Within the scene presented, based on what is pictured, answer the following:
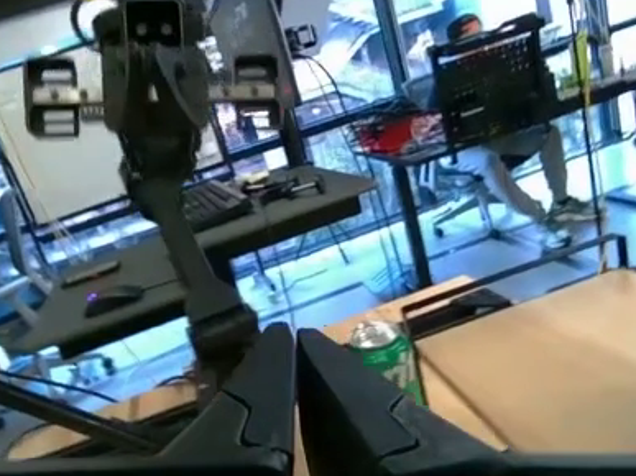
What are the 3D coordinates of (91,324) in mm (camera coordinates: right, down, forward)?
(-444, 169, 993)

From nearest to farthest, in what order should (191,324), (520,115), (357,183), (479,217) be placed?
(191,324) → (357,183) → (520,115) → (479,217)

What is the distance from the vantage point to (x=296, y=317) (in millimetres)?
2914

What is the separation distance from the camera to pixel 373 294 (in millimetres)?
2934

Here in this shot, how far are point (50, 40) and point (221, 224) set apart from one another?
2.689 meters

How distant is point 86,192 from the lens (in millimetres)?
3024

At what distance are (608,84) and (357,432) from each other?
2875 mm

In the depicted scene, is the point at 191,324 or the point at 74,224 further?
the point at 74,224

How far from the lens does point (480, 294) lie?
80.3 cm

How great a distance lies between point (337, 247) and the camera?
11.970 feet

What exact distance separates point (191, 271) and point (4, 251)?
2.875 m

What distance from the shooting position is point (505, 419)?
1.139ft

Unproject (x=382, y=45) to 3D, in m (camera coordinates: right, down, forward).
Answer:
(0.406, -1.262, 3.591)

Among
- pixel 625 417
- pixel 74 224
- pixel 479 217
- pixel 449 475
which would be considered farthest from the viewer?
pixel 479 217

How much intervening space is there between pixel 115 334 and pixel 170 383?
0.249 m

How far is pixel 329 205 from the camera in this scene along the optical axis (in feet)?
3.580

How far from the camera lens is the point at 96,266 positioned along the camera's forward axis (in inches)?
53.94

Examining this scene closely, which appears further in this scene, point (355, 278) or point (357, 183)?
point (355, 278)

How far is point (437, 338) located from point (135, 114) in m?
0.302

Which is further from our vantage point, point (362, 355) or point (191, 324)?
point (191, 324)

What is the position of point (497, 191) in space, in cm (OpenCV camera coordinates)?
(90.9, -23.9, 287.4)

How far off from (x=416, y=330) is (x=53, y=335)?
68.5 centimetres

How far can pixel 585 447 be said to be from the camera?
0.310 m
